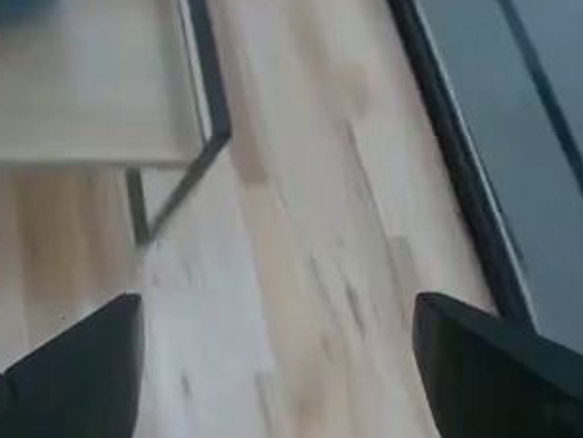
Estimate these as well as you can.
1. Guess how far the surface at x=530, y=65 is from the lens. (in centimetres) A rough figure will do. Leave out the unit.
196
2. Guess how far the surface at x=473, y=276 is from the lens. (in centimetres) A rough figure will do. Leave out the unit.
57
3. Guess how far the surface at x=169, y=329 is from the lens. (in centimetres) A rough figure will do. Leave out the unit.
43
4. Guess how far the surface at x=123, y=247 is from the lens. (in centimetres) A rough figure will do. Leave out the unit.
44
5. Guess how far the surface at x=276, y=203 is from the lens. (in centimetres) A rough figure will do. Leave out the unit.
51
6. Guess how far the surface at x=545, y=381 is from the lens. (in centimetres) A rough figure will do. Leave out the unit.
7
